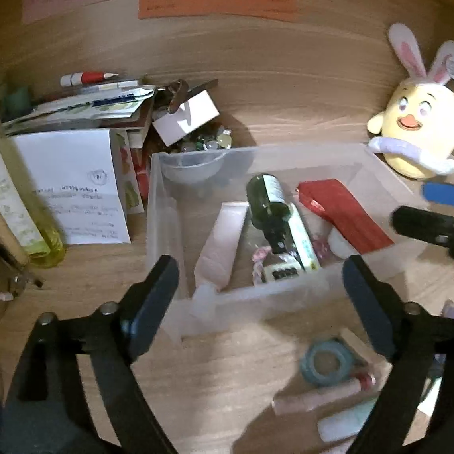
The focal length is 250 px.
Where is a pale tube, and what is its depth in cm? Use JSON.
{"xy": [213, 267], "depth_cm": 20.7}
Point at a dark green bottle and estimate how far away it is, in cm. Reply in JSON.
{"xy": [268, 208], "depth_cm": 24.1}
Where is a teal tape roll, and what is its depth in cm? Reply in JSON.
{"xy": [333, 346], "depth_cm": 16.7}
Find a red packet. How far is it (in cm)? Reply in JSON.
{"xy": [328, 199], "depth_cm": 27.5}
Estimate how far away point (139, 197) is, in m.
0.26
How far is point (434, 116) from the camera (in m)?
0.30
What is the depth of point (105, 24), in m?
0.20
